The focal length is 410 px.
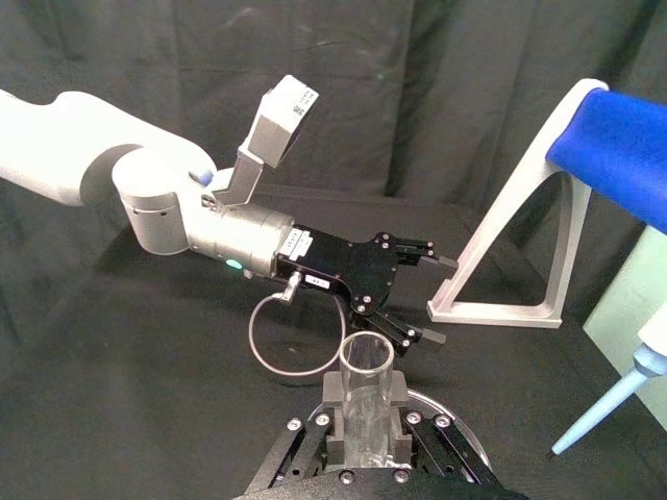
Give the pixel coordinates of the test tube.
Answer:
(367,396)

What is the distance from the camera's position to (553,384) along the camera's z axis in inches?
16.93

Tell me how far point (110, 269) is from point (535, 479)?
19.24 inches

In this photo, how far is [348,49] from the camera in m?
0.664

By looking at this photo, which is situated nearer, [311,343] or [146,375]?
[146,375]

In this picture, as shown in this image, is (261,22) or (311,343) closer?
(311,343)

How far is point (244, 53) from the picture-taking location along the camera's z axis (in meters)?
0.677

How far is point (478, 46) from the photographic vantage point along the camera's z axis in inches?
26.18

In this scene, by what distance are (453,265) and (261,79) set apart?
0.503 metres

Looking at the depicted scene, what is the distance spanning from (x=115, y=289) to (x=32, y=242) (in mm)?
612

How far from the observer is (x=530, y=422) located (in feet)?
1.265

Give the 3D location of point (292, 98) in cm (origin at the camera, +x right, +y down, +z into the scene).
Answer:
(-2.4, -9.0, 24.3)

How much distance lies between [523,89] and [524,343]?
44.9 centimetres

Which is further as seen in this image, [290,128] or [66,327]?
[66,327]

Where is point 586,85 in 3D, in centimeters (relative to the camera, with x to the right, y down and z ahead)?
(22.7, -14.8, 36.4)

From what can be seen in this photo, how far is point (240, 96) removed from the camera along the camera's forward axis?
0.714 m

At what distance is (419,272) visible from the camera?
57.4cm

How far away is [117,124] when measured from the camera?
377mm
